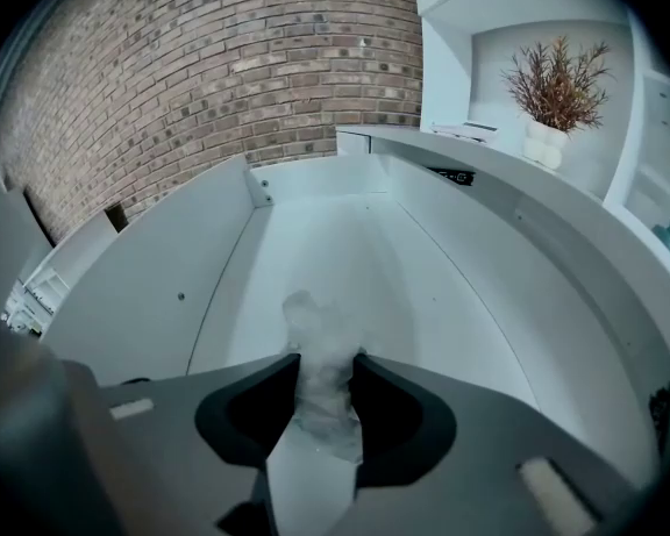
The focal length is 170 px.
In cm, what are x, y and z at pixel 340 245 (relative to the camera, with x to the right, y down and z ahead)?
(0.7, -2.9, 22.6)

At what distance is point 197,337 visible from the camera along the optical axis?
0.139 metres

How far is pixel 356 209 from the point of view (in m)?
0.298

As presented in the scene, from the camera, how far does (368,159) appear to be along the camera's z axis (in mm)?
315

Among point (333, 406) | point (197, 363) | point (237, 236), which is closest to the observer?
point (333, 406)

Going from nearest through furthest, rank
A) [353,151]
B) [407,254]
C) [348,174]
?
[407,254] → [348,174] → [353,151]

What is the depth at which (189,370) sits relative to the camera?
0.381ft

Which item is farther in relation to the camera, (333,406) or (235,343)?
(235,343)

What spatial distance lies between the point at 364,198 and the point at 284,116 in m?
0.644

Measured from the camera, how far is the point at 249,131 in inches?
24.30

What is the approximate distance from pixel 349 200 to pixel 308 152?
1.938ft

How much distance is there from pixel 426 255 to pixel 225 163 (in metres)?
0.323

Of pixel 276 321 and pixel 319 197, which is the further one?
pixel 319 197

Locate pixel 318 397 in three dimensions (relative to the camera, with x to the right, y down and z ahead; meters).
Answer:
(-0.010, 0.079, 0.092)

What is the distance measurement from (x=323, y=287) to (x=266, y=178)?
270 millimetres

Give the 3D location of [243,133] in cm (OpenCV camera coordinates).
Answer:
(-40.1, -60.2, 61.4)

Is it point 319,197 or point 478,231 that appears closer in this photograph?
point 478,231

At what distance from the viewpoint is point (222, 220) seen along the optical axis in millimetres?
220

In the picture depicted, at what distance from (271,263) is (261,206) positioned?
0.198 m

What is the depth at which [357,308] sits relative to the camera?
0.155 metres

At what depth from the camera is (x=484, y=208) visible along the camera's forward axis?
117mm

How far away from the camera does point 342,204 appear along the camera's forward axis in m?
0.319

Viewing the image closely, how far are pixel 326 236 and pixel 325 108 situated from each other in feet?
2.418
